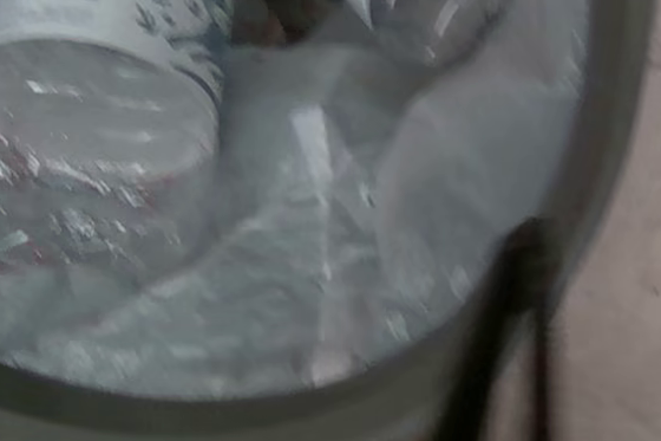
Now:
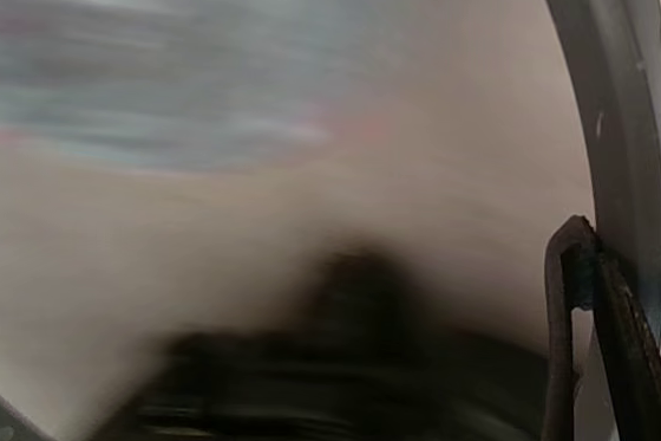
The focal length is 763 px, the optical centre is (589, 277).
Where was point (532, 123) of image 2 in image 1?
[580, 329]
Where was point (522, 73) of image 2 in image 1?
[580, 275]
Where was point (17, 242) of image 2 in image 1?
out of view
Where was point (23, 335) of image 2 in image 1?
out of view
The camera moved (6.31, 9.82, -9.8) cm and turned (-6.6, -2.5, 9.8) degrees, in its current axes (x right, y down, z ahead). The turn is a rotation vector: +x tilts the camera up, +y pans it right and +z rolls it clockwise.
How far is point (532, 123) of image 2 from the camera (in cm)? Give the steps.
In image 1: (580, 329)
Lens distortion: small
Corrected for the turn = (580, 329) rotated by (6.6, 2.5, -9.8) degrees = (615, 239)
Shift in y = 239 − 123 = 116 px
Pixels from centre = 239 − 277 = -38 px
Depth = (focal length × move down − pixels from centre × move ahead) ÷ shift = (763 × 9.82 − (-38) × (-9.8)) ÷ 116 = (7492.66 − 372.4) ÷ 116 = 7120.26 ÷ 116 = 61.4 cm
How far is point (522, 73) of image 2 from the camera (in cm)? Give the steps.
In image 1: (580, 275)
Lens distortion: small
Corrected for the turn = (580, 275) rotated by (6.6, 2.5, -9.8) degrees = (605, 186)
Shift in y = 186 − 73 = 113 px
Pixels from centre = 186 − 277 = -91 px
Depth = (focal length × move down − pixels from centre × move ahead) ÷ shift = (763 × 9.82 − (-91) × (-9.8)) ÷ 113 = (7492.66 − 891.8) ÷ 113 = 6600.86 ÷ 113 = 58.4 cm
